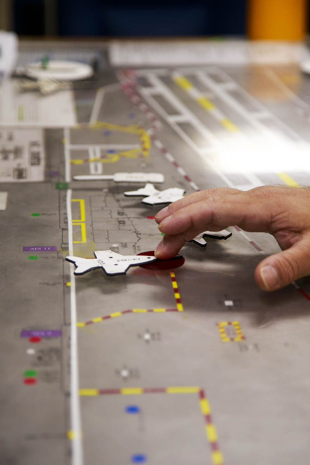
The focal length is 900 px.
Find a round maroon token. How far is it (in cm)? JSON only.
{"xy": [162, 262], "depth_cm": 85.2}
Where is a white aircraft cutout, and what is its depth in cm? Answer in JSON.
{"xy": [108, 262], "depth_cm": 83.7}
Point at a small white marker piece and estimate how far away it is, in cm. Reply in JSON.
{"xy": [123, 177], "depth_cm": 102.7}
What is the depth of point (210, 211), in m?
0.837
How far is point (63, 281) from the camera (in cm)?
81.9
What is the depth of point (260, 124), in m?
1.226
